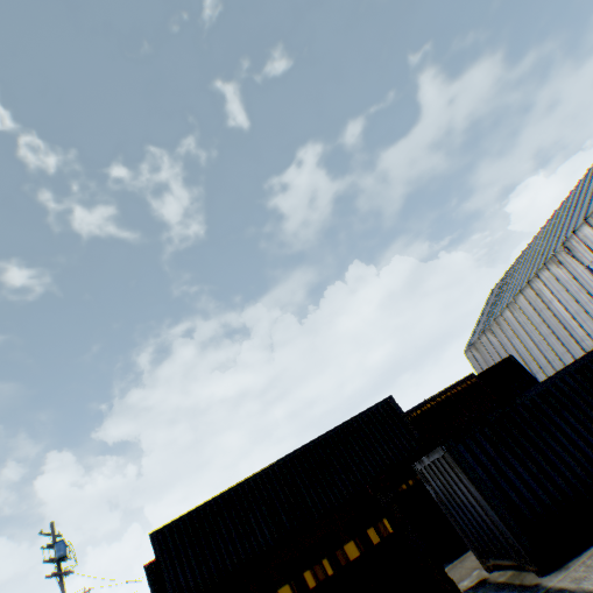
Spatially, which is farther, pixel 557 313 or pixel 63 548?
pixel 557 313

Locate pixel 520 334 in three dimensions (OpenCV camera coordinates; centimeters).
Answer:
(2435, 433, 4317)

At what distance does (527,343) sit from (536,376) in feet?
12.2

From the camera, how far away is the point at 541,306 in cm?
3971

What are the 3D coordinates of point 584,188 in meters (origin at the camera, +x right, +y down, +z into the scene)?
(28.16, -10.61, 39.52)

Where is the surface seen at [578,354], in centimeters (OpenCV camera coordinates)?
(2598, 551, 3692)

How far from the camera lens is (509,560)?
9083mm

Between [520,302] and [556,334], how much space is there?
4.86 meters

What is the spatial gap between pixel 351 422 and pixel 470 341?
4114 cm

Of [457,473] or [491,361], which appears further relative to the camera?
[491,361]

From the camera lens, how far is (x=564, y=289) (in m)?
36.6

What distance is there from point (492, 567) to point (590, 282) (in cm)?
3249

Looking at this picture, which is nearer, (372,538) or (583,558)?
(372,538)

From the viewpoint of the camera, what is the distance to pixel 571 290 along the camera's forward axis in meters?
36.1

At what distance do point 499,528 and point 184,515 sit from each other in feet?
38.4

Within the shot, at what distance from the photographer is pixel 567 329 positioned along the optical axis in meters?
37.4

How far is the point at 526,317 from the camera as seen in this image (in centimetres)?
4170

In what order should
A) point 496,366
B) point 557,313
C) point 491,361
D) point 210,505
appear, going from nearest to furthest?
point 210,505
point 496,366
point 557,313
point 491,361

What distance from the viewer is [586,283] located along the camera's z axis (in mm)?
34614

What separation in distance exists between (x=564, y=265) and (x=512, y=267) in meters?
17.8

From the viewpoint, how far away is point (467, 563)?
11.9 meters

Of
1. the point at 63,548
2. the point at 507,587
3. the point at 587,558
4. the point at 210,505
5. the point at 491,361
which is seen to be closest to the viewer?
the point at 587,558

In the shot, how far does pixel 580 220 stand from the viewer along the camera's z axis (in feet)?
113
